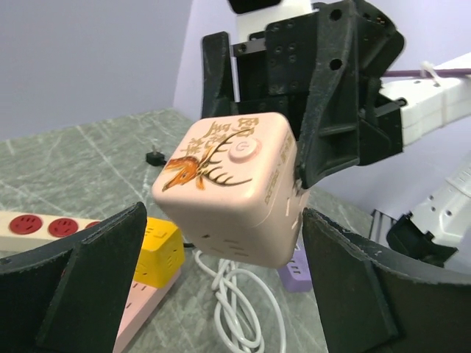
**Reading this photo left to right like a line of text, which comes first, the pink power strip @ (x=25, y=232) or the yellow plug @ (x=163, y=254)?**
the pink power strip

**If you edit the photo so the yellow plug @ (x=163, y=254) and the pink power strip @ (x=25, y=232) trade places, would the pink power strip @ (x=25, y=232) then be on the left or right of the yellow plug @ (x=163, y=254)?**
right

